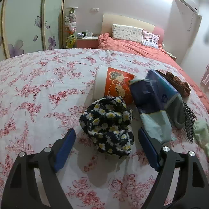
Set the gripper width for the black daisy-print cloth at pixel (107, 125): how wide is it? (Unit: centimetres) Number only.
5.4

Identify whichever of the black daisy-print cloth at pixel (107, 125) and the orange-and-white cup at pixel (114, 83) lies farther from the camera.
orange-and-white cup

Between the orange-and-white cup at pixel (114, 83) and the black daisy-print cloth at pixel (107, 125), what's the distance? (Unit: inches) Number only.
2.9

